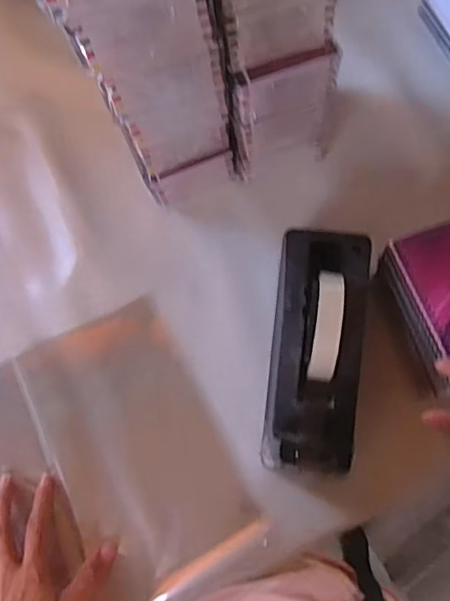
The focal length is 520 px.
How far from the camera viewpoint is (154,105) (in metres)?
0.416

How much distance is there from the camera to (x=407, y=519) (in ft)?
4.289

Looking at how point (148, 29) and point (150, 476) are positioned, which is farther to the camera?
point (150, 476)

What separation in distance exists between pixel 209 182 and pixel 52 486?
338 mm

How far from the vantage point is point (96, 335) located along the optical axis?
1.759 ft

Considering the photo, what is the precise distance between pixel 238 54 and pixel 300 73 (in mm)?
61

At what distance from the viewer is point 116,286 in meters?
0.548

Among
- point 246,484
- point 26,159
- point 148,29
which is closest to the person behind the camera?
point 148,29

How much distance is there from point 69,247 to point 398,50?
44.6 centimetres

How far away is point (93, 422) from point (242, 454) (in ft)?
0.482

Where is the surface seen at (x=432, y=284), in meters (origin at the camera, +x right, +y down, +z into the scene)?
(0.163, -0.014, 0.415)

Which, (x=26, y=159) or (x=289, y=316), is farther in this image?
(x=26, y=159)

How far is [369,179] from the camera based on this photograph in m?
0.571

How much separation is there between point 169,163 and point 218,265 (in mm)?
117

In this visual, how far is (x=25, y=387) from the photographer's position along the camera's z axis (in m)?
0.519

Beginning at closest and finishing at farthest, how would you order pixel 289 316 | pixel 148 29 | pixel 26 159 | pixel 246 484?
pixel 148 29 < pixel 289 316 < pixel 246 484 < pixel 26 159

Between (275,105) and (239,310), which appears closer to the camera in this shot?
(275,105)

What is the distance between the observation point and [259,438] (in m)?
0.490

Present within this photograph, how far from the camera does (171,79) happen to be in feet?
1.261

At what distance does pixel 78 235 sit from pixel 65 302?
76 millimetres

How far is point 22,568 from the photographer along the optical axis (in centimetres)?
44.8

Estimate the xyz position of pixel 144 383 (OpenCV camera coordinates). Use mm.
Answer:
(-81, 80, 523)

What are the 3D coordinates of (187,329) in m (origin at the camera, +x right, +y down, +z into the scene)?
(-0.039, 0.028, 0.534)
